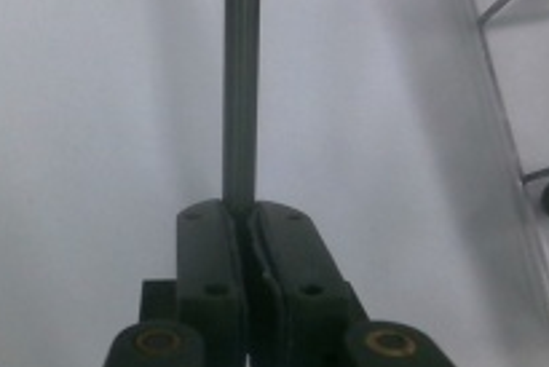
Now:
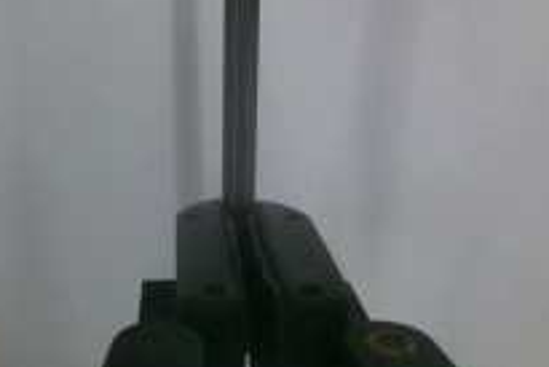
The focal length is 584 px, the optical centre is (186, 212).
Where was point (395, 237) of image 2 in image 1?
out of view
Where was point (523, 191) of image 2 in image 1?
out of view
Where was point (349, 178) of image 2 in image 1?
out of view
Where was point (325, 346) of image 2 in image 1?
on the gripper
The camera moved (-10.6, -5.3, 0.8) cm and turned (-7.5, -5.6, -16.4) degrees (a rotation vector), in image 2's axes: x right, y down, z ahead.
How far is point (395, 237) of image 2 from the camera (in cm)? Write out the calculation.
In image 1: out of view, so can't triangulate
Depth by eye: about 14.5 cm
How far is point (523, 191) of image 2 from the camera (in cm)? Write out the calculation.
In image 1: out of view, so can't triangulate
Depth by eye: about 14.2 cm
